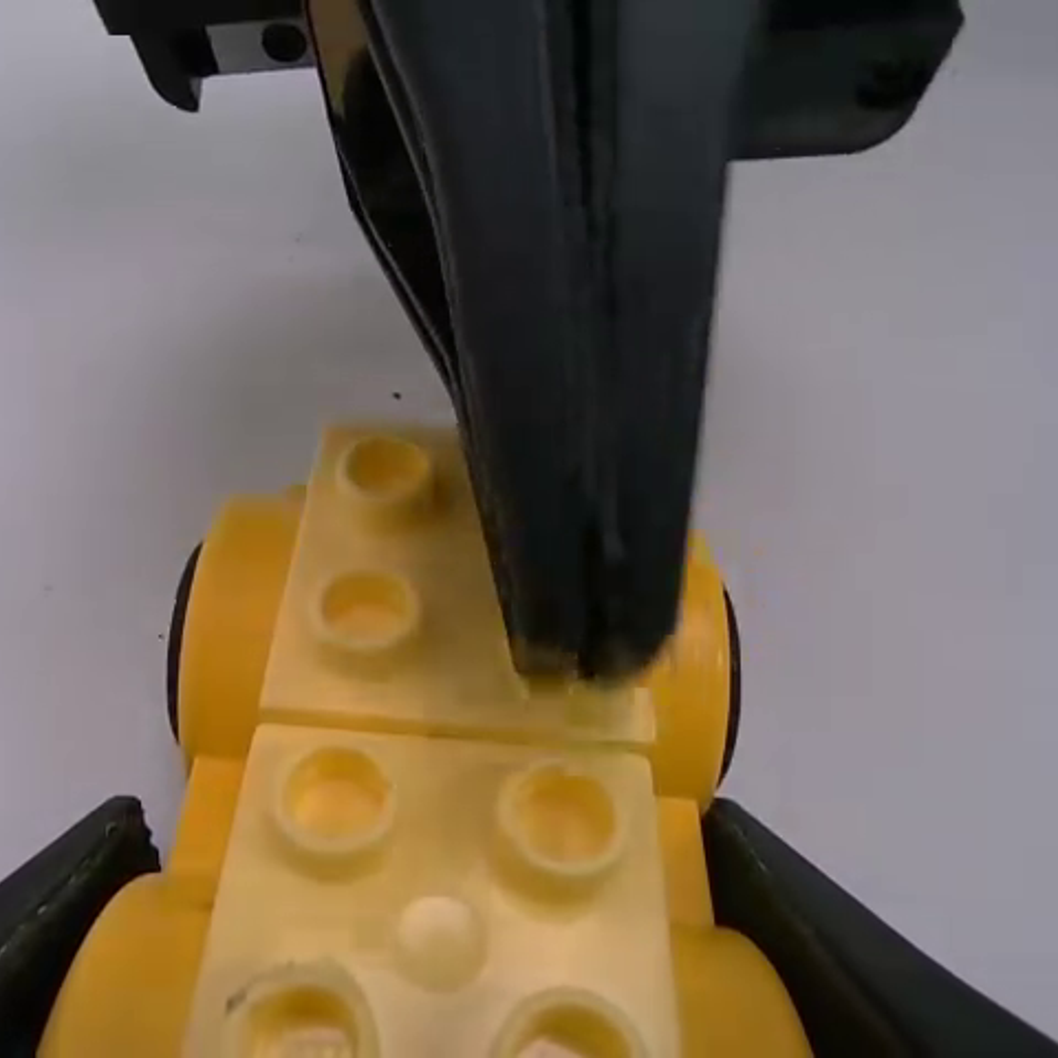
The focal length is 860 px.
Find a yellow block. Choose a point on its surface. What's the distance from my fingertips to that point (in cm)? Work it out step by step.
Where the fingertips would meet: at (411, 849), depth ≈ 9.5 cm
Yellow block: at (448, 898), depth ≈ 6.1 cm
Forward = object depth - fingertip depth = 6.1 - 9.5 = -3.4 cm
Right of the fingertips ≈ 0.2 cm
Down from the fingertips ≈ -0.9 cm
Straight-line distance = √(forward² + right² + down²) = √((-3.4)² + 0.2² + (-0.9)²) = 3.5 cm
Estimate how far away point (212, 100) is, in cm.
23.4
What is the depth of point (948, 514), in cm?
14.0
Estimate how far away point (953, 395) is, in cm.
16.0
